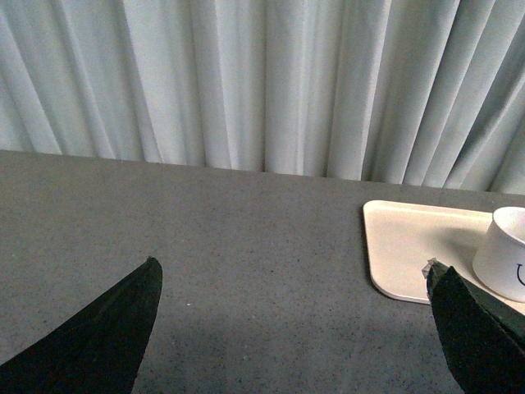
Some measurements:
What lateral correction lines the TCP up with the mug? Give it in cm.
28.5 to the right

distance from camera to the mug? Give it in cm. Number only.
40.3

